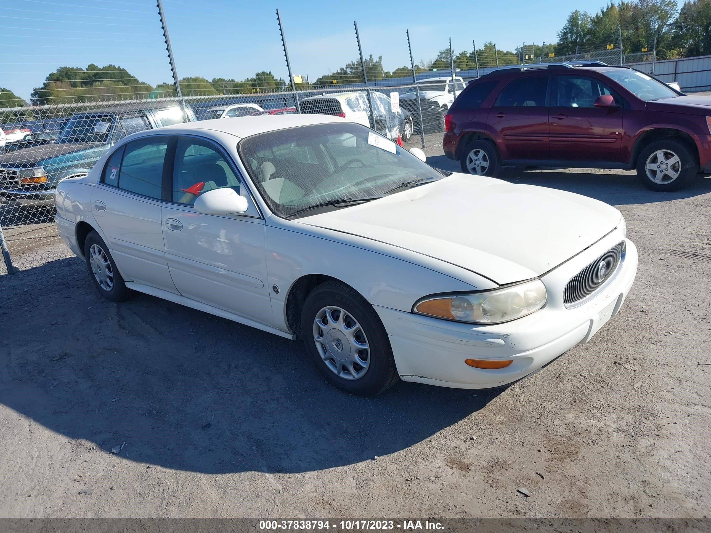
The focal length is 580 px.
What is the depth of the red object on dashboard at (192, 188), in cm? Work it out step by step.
Edges: (182, 190), (204, 182)
Actual size ≈ 16.9 cm
Size in pixels = √((204 - 182)² + (190 - 182)²) = 23 px
Distance from the camera = focal length · actual size / size in pixels = 580 · 16.9 / 23 = 426.2 cm
